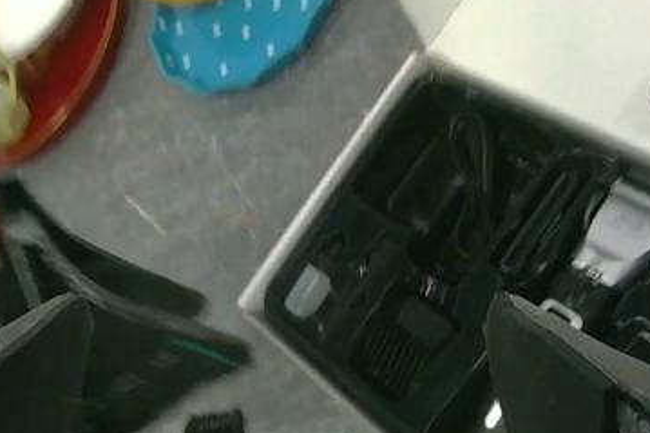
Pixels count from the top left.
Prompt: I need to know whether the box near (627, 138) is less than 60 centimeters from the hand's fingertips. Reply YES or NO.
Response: YES

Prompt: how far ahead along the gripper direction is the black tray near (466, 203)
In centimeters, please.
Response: Still 21.1 centimeters.

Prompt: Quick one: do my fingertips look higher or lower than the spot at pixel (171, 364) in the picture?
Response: In the picture, the fingertips appear higher than the spot at pixel (171, 364).

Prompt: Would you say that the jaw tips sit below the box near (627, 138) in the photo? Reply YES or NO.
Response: YES.

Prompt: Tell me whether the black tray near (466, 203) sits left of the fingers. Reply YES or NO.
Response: NO

